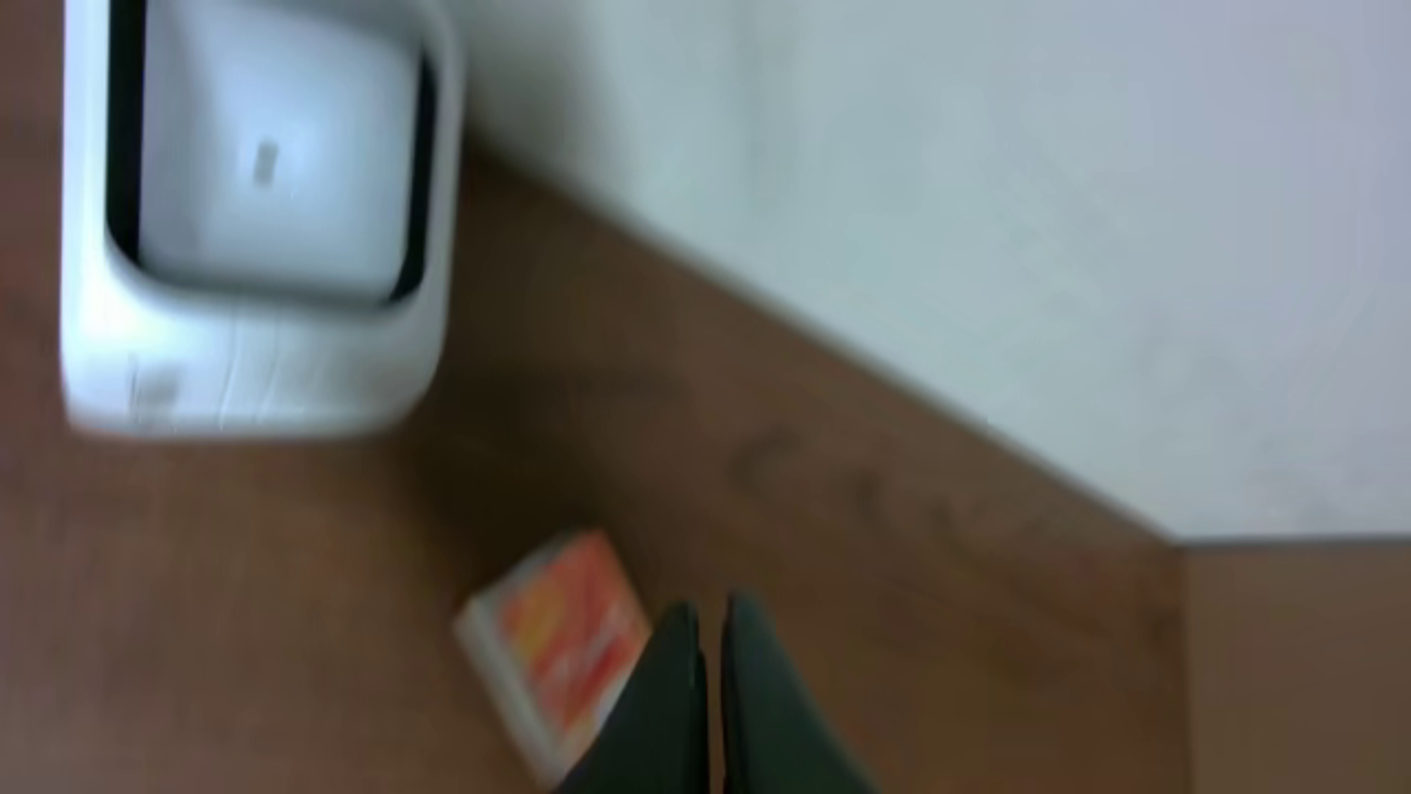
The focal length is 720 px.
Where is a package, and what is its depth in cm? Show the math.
Position in the image: (552, 629)
Edges: (491, 698), (641, 614)
Size in the image = sqrt((641 - 491)^2 + (698 - 614)^2) = 172 px
Physical size ≈ 6.6 cm
Depth = focal length * physical size / size in the image = 720 * 6.6 / 172 = 27.6 cm
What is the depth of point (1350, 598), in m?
0.582
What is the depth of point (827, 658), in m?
0.374
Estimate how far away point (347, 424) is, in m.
0.243
